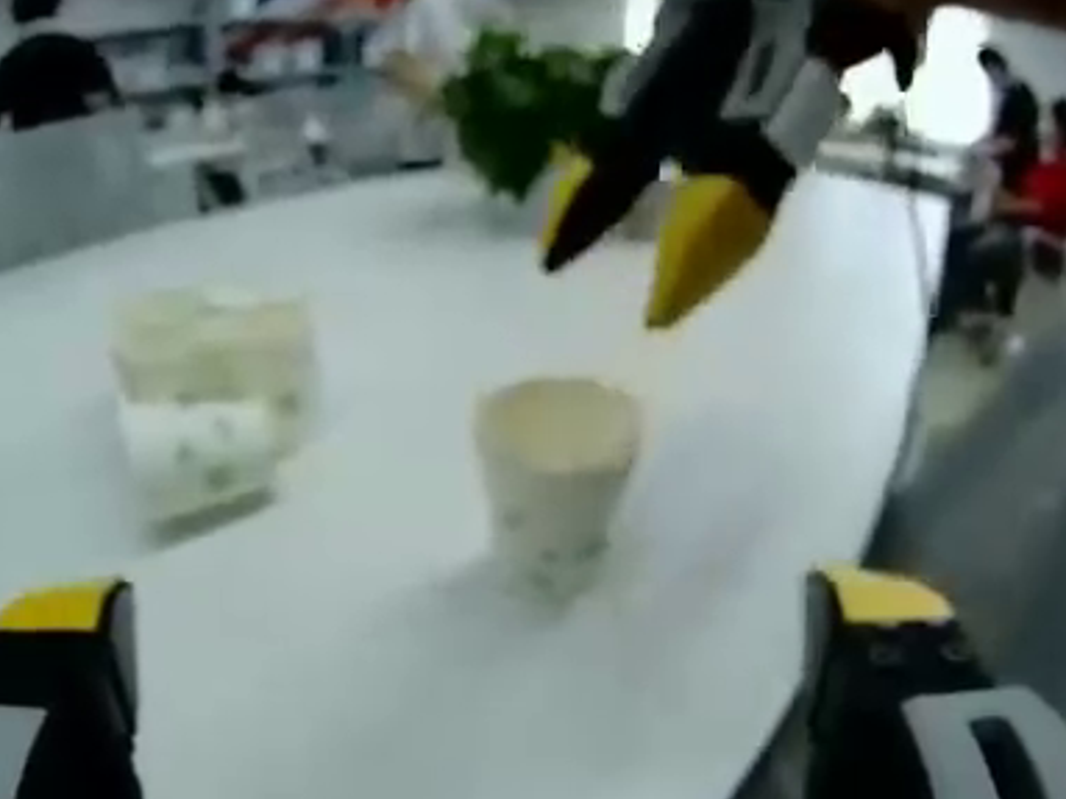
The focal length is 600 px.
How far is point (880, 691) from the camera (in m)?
0.057
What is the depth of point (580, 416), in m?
0.252
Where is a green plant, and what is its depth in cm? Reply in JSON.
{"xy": [521, 112], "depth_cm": 75.4}
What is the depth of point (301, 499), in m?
0.331
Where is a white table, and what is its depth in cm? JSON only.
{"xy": [338, 733], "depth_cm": 19.2}
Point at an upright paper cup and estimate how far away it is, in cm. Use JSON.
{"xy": [555, 474], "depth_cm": 21.5}
